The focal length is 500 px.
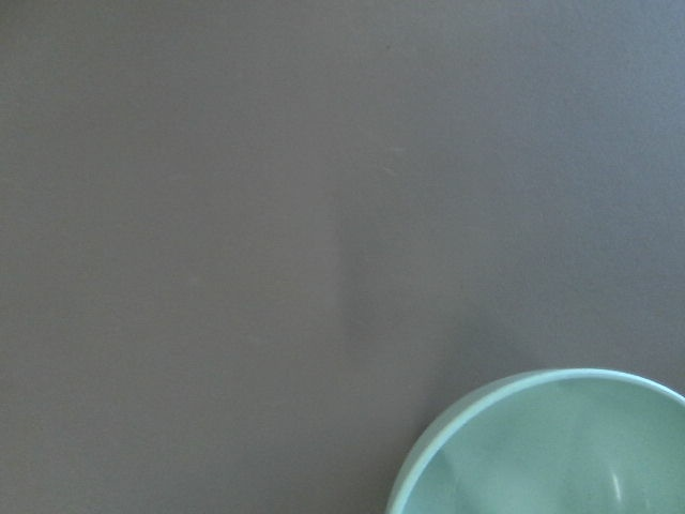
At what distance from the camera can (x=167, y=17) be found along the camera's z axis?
211mm

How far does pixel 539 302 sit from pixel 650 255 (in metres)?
0.056

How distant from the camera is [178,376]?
20.8cm

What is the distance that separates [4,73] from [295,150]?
4.88 inches

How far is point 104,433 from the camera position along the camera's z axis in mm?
205

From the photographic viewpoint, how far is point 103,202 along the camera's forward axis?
207 mm

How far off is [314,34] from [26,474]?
0.719 feet

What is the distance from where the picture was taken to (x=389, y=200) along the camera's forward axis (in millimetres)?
217

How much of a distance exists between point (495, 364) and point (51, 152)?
208 mm

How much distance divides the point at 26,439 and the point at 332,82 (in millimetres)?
195

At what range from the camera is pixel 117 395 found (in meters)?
0.205

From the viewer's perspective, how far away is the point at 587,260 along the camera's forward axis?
223mm

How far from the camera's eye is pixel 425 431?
8.48 inches

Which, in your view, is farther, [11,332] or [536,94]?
[536,94]

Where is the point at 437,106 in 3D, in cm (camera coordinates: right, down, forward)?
(4.1, -6.8, 21.9)

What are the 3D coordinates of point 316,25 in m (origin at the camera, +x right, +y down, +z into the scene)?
(-0.012, -0.102, 0.216)

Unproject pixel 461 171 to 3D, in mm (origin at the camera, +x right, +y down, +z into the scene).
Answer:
(52, -39, 220)

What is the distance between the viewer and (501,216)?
8.69 inches

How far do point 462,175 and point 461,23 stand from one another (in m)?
0.068

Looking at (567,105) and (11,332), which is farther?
(567,105)
